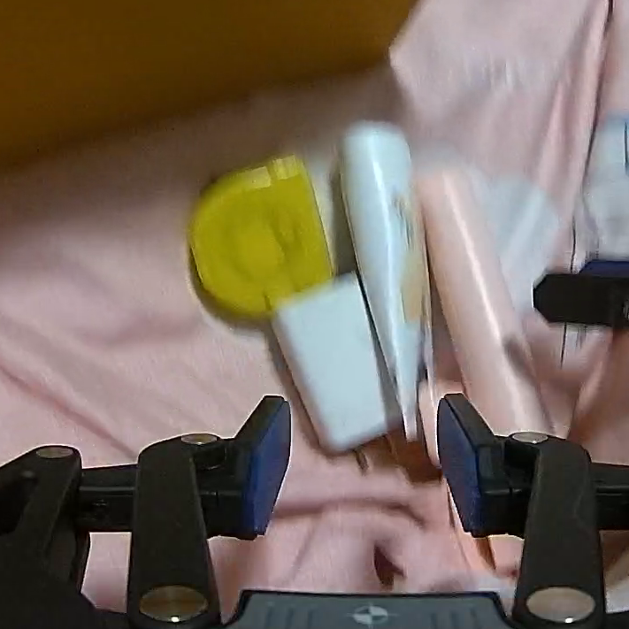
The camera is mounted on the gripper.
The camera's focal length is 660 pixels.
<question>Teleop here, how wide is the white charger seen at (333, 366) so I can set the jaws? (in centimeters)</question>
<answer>3.2 centimeters.</answer>
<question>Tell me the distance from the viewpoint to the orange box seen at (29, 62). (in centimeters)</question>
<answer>18.1 centimeters.</answer>
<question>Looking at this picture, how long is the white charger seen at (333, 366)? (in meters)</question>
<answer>0.058 meters.</answer>
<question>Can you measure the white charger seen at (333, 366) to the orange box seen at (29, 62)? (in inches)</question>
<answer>5.8 inches.</answer>
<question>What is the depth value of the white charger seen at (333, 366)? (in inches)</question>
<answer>9.2 inches.</answer>
